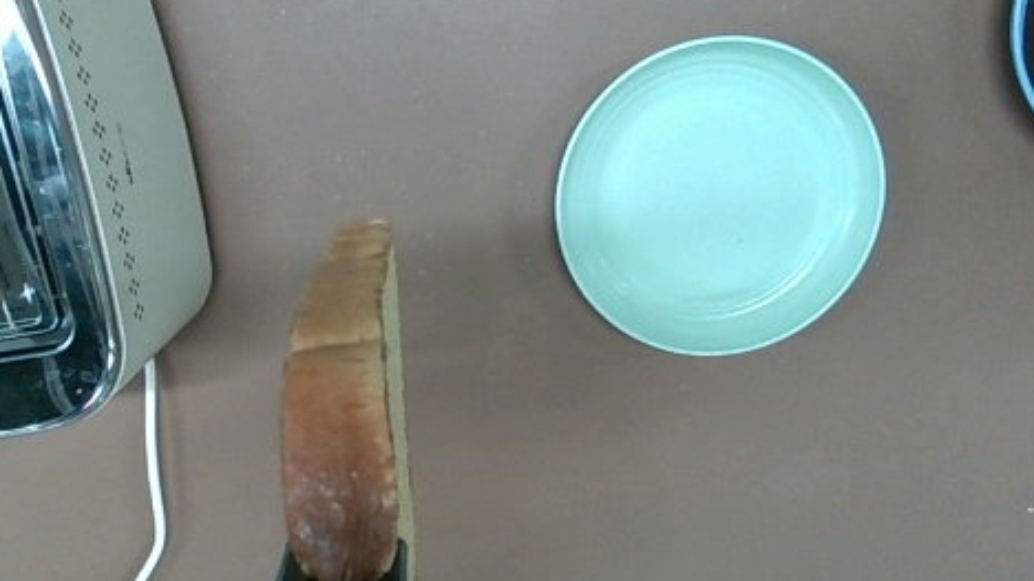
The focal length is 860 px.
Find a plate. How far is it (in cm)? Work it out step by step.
Pixel: (723, 180)
Edge pixels: (570, 271), (868, 122)
Span in pixels = √((868 − 570)² + (271 − 122)²) = 333 px
True span ≈ 19.8 cm
Depth = focal length × true span ÷ span in pixels = 860 × 19.8 ÷ 333 = 51.1 cm
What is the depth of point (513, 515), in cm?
60.8
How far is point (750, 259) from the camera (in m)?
0.55
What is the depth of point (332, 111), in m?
0.55
